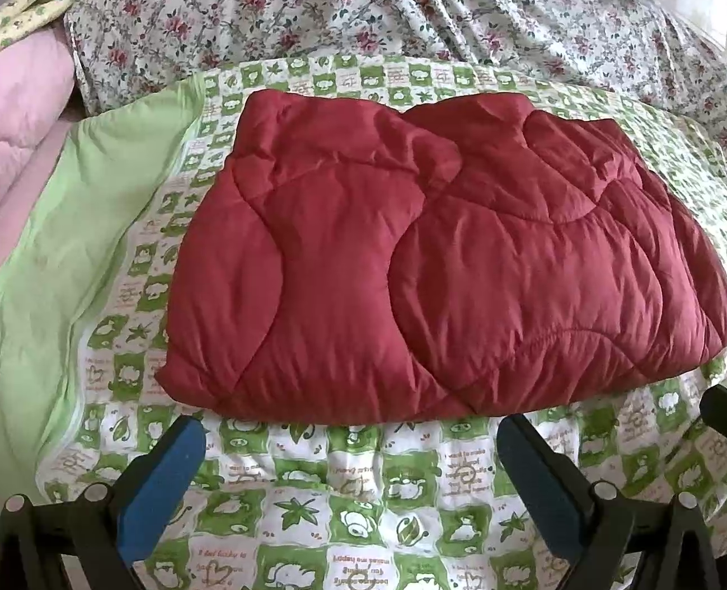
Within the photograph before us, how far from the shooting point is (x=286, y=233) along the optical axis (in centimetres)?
21.0

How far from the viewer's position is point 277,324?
183 mm

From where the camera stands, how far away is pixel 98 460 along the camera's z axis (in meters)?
0.199

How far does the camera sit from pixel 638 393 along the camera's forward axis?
0.213 meters

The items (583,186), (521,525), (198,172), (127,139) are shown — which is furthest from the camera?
(127,139)

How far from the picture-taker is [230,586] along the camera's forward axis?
0.121m

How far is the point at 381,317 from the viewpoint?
7.19 inches

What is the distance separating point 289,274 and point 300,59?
0.490m

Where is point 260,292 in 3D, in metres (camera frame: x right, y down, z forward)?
(-0.059, -0.002, 0.191)

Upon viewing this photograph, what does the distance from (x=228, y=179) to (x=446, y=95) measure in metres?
0.420

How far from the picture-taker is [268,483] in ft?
0.660

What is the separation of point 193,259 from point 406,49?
1.744 feet

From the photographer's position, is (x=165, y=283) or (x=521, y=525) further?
(x=165, y=283)

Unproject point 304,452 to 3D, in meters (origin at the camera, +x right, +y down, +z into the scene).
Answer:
(-0.040, 0.107, 0.216)

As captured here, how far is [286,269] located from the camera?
197mm

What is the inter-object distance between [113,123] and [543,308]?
0.742 metres

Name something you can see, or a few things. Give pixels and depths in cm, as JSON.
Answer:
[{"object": "green-and-white patterned sheet", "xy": [357, 539], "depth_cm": 16.4}, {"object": "dark red quilted garment", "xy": [435, 265], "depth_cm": 19.1}]

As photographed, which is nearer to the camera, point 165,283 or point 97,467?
point 97,467
